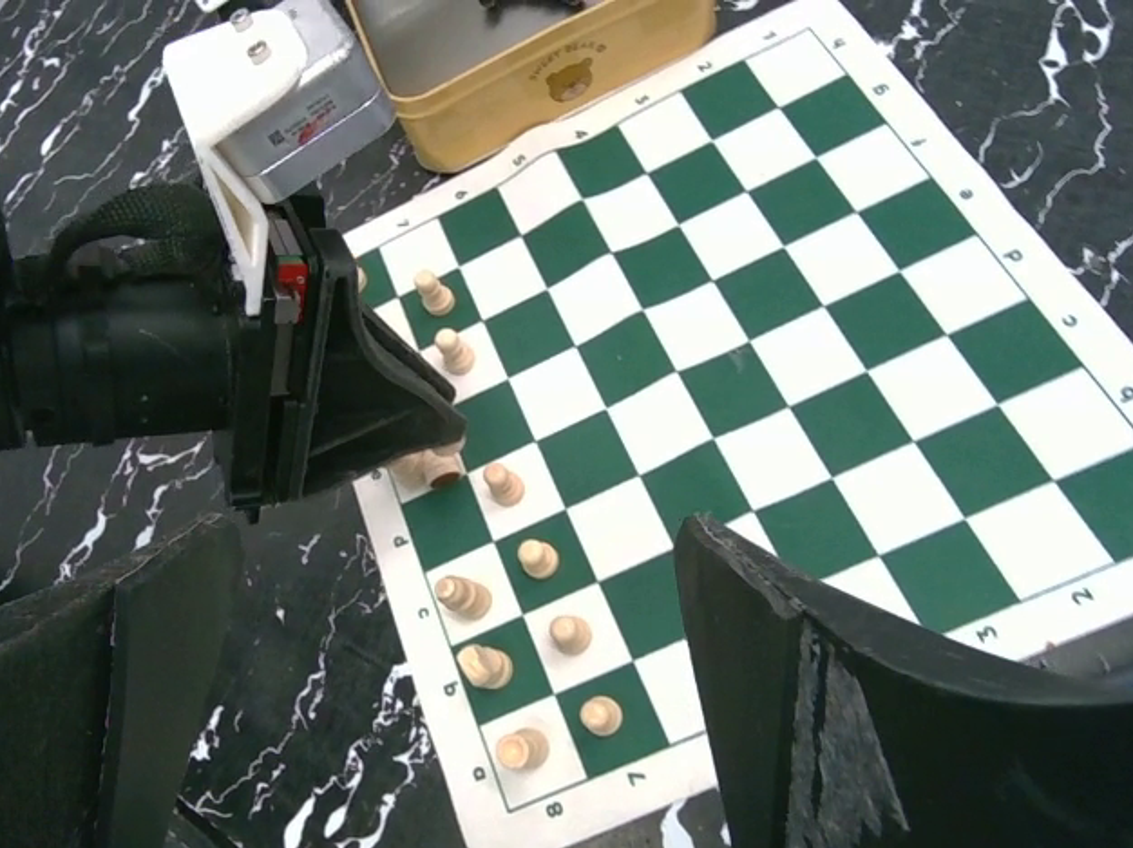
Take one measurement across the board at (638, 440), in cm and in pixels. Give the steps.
True size ≈ 33.3 cm
Opposite edges: (376, 548), (1063, 268)
Size in pixels = √((1063 − 376)² + (548 − 268)²) = 742 px
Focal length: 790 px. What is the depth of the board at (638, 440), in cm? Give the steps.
Depth = focal length × true size / size in pixels = 790 × 33.3 / 742 = 35.5 cm
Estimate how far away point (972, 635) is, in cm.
30.2
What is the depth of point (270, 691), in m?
0.376
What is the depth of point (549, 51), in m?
0.395
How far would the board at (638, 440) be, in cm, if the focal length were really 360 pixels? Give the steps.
Depth = focal length × true size / size in pixels = 360 × 33.3 / 742 = 16.2 cm
